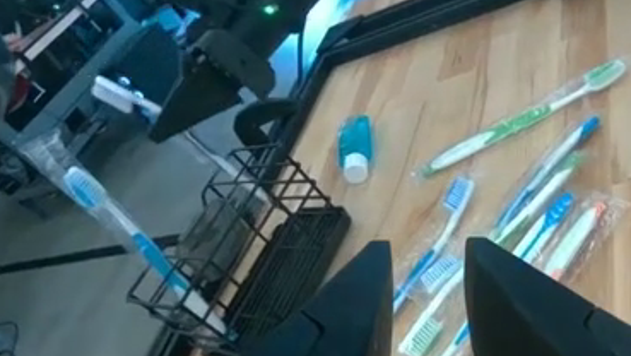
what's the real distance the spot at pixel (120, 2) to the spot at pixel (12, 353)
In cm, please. Roughly 225.2 centimetres in a straight line.
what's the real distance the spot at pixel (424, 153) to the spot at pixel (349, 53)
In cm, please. Roughly 27.2 centimetres in a straight line.
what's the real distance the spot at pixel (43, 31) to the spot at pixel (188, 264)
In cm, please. Roughly 347.0 centimetres in a straight line.
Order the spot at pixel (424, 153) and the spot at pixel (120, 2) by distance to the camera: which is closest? That's the spot at pixel (424, 153).
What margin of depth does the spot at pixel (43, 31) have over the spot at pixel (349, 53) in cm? The spot at pixel (43, 31) is farther by 270.9 centimetres.
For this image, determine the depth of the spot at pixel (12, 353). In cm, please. 274.8 centimetres from the camera.
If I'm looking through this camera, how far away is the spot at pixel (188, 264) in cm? It's roughly 45.4 centimetres from the lens.
